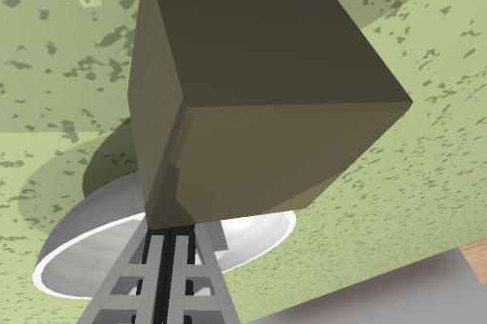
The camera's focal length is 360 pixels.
Q: Is the cube at [248, 91] less than 100mm away from the gripper tips or not?
A: yes
Q: Is point [460, 43] less than 250mm from the gripper's fingertips?
A: yes
